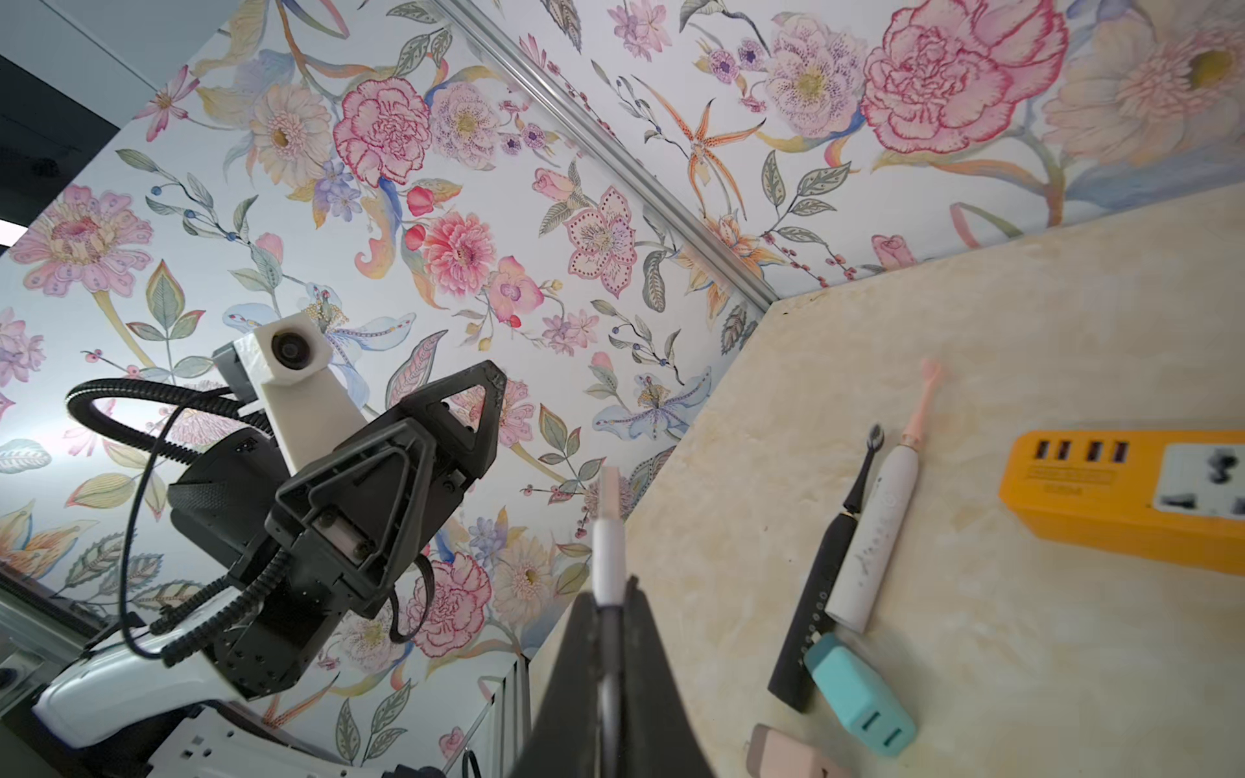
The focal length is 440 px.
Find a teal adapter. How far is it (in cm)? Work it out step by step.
Position in the image: (860, 693)
Edge pixels: (836, 715), (881, 677)
Apparent size = sqrt((881 - 836)^2 + (715 - 677)^2) = 59 px
Actual size ≈ 3.3 cm
Distance from the camera = focal length * actual size / apparent size = 440 * 3.3 / 59 = 24.6 cm
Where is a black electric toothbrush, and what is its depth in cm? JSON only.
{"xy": [818, 593], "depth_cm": 31.9}
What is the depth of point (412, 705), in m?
0.721
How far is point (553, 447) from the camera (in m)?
0.769
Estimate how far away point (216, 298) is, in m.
0.660
